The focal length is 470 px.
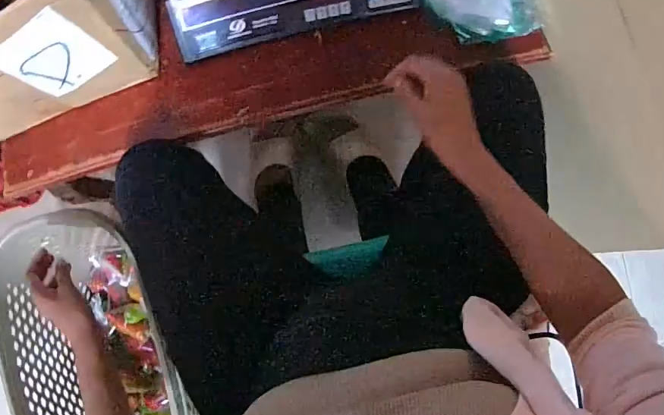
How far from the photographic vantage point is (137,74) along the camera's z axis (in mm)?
589

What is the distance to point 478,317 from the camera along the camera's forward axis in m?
0.387

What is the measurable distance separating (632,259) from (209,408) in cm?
102.8

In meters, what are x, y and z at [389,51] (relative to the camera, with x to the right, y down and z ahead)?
(0.080, -0.214, 0.614)

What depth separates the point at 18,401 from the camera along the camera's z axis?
0.582 metres

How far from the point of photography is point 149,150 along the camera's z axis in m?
0.591

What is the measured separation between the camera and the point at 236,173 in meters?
0.969

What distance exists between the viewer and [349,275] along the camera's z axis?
20.66 inches

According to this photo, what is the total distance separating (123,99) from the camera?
608mm

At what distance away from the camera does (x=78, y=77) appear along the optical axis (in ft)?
1.694

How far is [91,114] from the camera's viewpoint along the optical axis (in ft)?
1.976

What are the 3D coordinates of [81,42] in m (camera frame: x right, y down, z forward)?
(-0.295, -0.188, 0.464)

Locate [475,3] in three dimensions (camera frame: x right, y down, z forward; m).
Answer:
(0.205, -0.289, 0.598)
